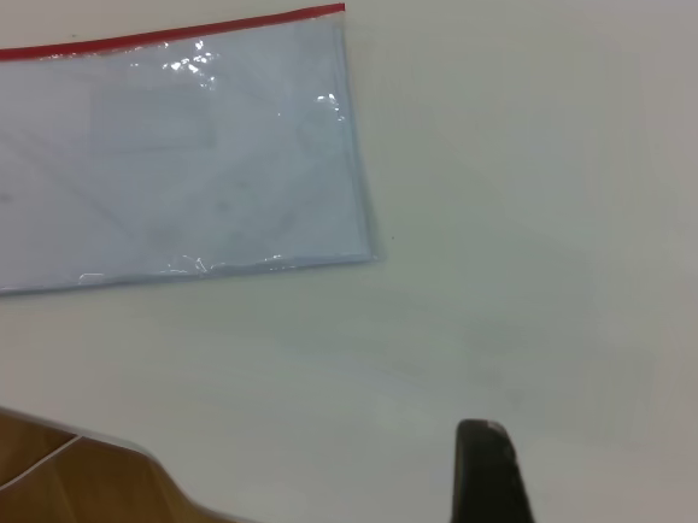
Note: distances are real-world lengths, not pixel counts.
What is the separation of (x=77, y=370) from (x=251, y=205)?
0.542 feet

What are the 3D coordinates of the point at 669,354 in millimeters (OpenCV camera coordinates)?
(215, 63, 497)

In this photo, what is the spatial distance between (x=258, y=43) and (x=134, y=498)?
851 mm

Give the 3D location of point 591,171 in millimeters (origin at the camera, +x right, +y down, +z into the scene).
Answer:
(185, -69, 565)

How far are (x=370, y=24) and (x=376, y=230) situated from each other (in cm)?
20.3

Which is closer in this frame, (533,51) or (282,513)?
(282,513)

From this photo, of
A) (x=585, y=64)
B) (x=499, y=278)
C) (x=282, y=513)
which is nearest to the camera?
(x=282, y=513)

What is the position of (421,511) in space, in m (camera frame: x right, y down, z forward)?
(0.043, 0.151, 0.442)

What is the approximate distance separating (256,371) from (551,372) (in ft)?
0.64

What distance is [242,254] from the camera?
1.704ft

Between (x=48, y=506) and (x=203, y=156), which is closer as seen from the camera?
(x=203, y=156)

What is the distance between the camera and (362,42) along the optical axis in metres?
0.62

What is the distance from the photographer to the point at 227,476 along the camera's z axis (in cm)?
44.7

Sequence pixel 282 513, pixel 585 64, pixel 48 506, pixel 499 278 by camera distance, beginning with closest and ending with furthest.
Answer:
pixel 282 513 < pixel 499 278 < pixel 585 64 < pixel 48 506

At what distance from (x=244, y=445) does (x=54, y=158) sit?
10.42 inches

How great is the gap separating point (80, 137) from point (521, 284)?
0.35 metres

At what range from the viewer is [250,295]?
506 mm

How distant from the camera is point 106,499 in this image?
1187 mm

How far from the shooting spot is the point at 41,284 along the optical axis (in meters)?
0.50

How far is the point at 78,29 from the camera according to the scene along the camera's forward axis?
2.024 feet

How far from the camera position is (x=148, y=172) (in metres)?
0.55

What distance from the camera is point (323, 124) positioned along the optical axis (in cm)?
57.7
